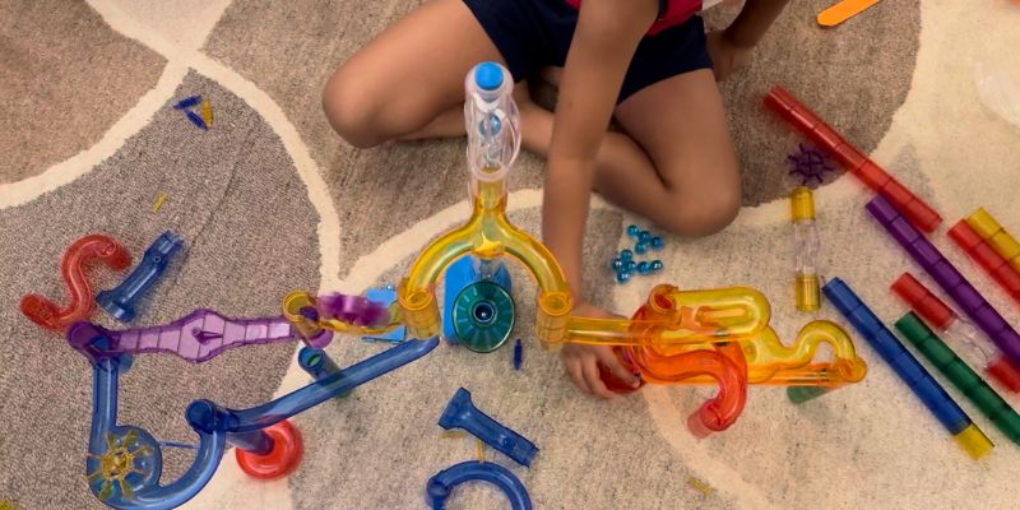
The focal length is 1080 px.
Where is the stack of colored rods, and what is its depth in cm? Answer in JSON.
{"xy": [908, 369], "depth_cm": 124.3}
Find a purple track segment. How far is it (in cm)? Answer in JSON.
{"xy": [182, 335], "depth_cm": 102.6}
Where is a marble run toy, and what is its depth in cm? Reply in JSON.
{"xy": [553, 292], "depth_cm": 93.2}
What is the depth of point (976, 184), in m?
1.358
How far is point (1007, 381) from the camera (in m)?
1.255
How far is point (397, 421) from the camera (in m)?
1.238
